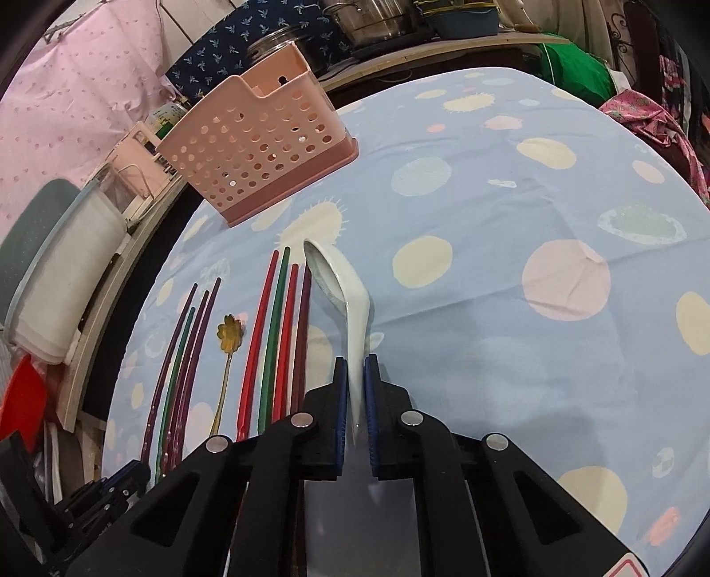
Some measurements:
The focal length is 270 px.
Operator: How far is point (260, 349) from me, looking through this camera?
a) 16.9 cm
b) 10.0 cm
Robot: a)
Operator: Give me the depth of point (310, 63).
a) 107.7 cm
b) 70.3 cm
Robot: b)
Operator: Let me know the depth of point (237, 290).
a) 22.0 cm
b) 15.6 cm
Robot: a)
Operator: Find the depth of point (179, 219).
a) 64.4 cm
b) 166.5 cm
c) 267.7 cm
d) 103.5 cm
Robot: a)
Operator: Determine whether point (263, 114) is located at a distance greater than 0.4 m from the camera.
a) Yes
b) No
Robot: b)
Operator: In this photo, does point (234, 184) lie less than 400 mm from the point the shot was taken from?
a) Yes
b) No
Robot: a)
